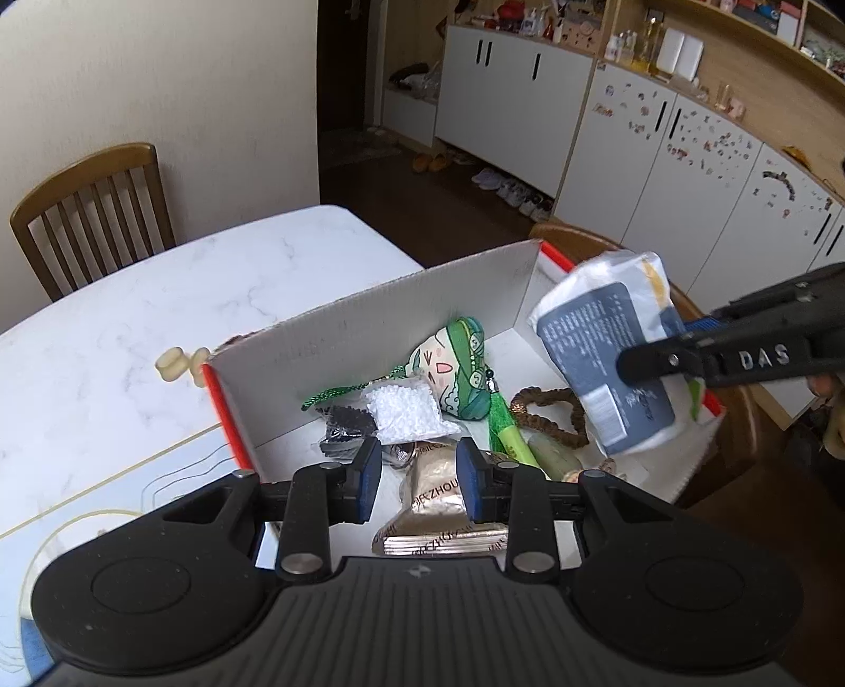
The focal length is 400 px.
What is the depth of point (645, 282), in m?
0.17
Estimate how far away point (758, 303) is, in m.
0.16
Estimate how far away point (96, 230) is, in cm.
78.3
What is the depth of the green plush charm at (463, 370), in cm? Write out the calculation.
Real size ≈ 6.7 cm
Edges: (431, 336), (489, 397)
Size in pixels = √((489 − 431)² + (397 − 336)²) = 84 px
Depth = focal length × real size / size in pixels = 400 × 6.7 / 84 = 31.9 cm
